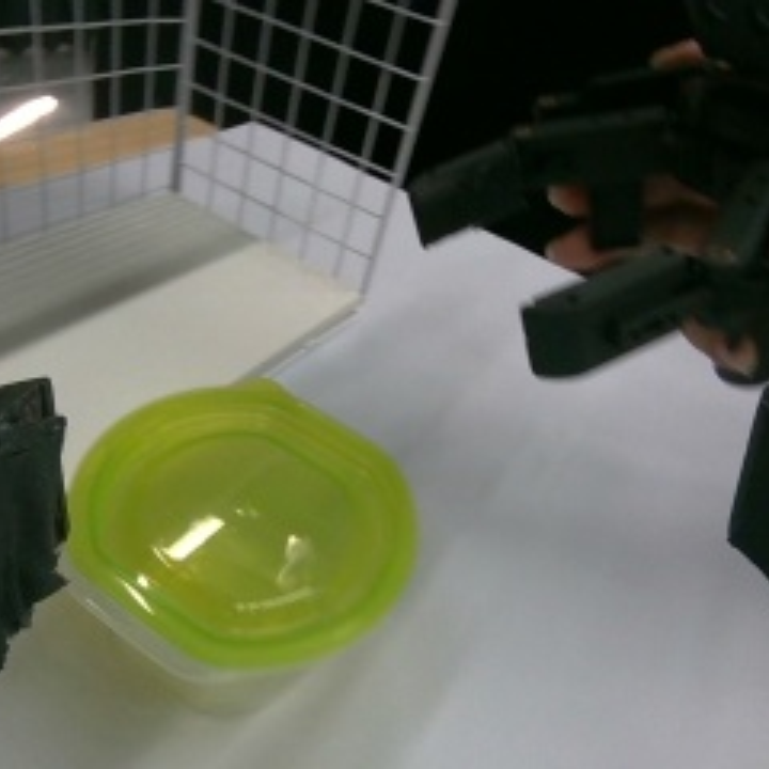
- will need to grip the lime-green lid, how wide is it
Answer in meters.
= 0.100
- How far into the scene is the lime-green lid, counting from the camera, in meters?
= 0.213
